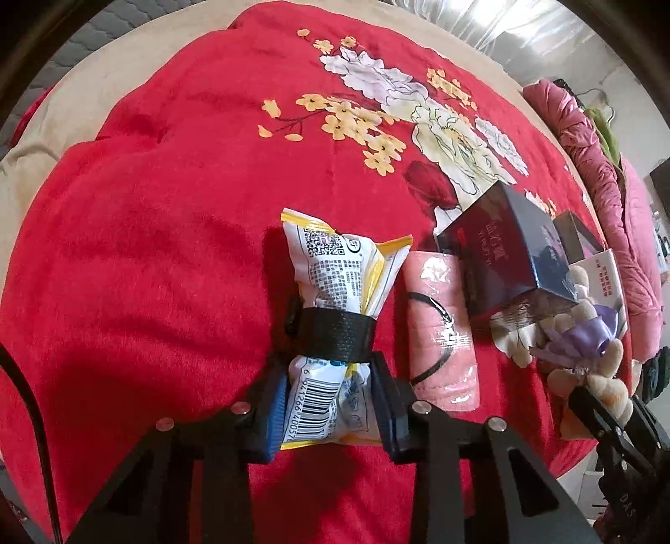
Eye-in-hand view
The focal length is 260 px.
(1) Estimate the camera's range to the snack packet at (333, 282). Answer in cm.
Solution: Looks like 9.9 centimeters.
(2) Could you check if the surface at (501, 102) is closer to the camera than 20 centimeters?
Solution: no
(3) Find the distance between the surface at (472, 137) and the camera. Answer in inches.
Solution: Roughly 9.5 inches from the viewpoint.
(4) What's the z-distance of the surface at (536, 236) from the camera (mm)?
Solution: It's 114 millimeters away.
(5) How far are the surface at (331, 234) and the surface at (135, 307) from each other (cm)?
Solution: roughly 9.5 centimeters
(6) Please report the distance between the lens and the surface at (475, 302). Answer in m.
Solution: The depth is 0.139 meters.
